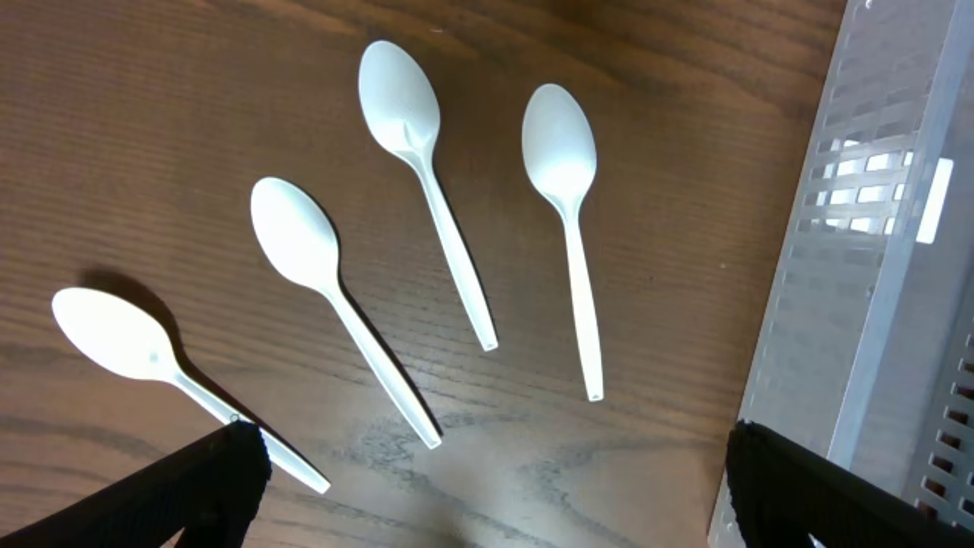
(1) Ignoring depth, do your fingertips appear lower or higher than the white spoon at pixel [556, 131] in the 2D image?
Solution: lower
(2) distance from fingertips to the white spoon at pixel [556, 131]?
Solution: 19.3 centimetres
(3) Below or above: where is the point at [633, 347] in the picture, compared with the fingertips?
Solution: above
